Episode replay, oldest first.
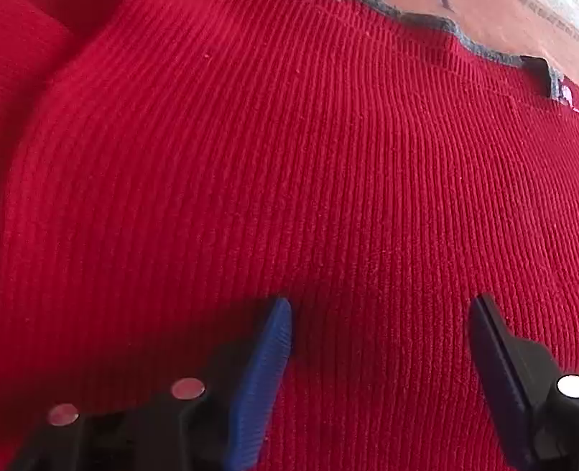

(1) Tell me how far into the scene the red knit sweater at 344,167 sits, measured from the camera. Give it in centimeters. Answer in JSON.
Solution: {"value_cm": 14.6}
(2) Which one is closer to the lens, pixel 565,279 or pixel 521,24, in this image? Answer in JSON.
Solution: {"value": "pixel 565,279"}
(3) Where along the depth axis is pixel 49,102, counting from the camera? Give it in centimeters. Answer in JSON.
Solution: {"value_cm": 11.3}
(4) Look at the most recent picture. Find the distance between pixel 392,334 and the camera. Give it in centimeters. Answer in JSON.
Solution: {"value_cm": 13.1}
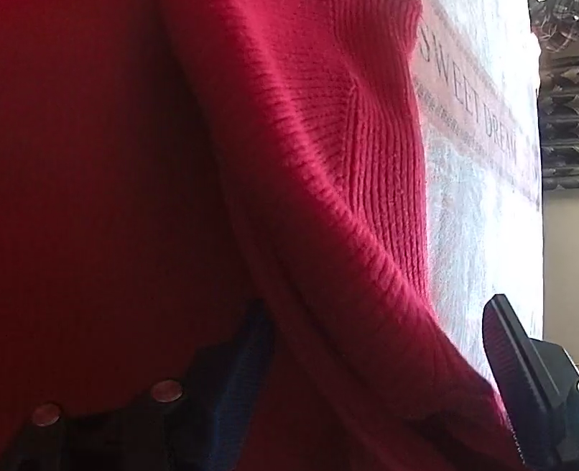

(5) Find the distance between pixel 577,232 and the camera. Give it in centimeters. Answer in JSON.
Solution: {"value_cm": 223.2}
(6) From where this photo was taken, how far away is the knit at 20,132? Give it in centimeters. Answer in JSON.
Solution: {"value_cm": 9.8}
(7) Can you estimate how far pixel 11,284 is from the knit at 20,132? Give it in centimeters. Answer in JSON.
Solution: {"value_cm": 3.9}
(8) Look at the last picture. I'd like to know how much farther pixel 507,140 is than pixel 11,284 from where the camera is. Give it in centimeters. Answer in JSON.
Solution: {"value_cm": 48.0}
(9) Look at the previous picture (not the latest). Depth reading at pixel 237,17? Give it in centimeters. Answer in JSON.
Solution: {"value_cm": 16.4}
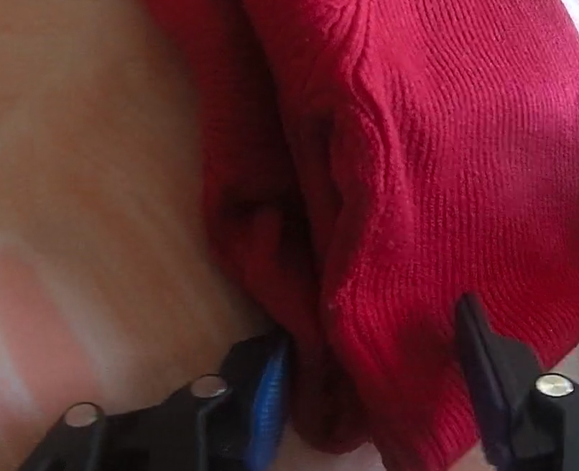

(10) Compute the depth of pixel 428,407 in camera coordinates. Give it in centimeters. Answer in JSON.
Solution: {"value_cm": 9.1}
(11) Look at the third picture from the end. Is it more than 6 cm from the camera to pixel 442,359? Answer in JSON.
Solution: {"value": true}
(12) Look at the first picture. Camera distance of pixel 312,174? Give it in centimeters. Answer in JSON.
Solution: {"value_cm": 14.2}
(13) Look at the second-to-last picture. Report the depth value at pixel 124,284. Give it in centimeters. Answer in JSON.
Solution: {"value_cm": 12.6}
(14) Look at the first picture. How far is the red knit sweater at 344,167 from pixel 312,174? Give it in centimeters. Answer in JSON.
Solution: {"value_cm": 1.3}
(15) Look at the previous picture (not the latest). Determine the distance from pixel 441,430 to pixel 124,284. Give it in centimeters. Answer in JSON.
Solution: {"value_cm": 9.9}
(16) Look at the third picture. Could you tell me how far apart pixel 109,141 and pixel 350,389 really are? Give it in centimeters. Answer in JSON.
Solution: {"value_cm": 8.4}
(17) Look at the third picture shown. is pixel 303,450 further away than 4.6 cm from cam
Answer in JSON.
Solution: {"value": true}
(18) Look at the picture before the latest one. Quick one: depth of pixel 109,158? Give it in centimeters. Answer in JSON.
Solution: {"value_cm": 12.2}
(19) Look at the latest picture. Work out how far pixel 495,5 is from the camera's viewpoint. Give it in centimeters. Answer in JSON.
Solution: {"value_cm": 15.3}
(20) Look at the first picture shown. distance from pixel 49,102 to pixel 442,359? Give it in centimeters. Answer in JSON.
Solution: {"value_cm": 14.5}
